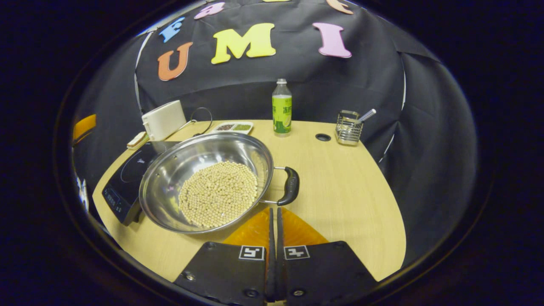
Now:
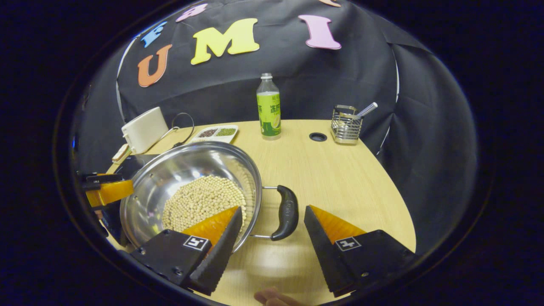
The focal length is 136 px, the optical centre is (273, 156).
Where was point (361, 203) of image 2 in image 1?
[353, 193]
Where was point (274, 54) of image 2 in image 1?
[289, 60]
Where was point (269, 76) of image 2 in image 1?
[284, 82]
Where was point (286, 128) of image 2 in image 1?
[295, 128]
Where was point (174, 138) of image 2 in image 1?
[192, 130]
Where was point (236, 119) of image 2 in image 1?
[251, 117]
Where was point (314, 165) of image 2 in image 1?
[317, 159]
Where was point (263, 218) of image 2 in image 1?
[270, 196]
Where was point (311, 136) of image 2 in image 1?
[317, 136]
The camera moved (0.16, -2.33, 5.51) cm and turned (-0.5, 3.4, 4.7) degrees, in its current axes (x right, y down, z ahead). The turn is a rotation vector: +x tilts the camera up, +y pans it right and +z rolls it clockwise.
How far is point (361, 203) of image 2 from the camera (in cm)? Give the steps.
Match in image 1: (353, 193)
Lens distortion: too large to triangulate
Depth: about 19.2 cm
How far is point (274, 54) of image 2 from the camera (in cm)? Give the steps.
Match in image 1: (289, 60)
Lens distortion: too large to triangulate
Depth: about 44.5 cm
